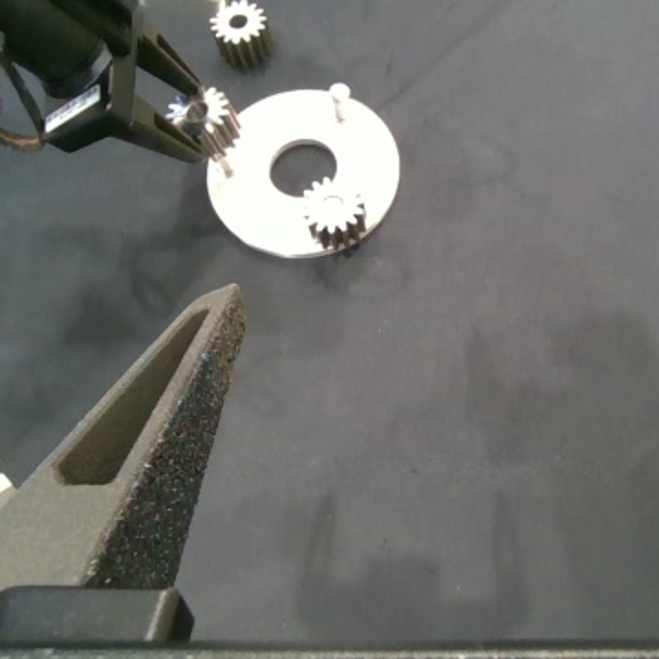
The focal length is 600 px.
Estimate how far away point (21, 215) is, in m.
0.428
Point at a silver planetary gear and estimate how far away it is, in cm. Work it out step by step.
Pixel: (204, 116)
Edge pixels: (191, 136), (225, 95)
Span in the image = √((225 − 191)² + (136 − 95)²) = 53 px
Physical span ≈ 3.5 cm
Depth = focal length × physical span / span in the image = 600 × 3.5 / 53 = 39.6 cm
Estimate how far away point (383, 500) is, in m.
0.360
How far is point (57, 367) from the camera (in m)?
0.389
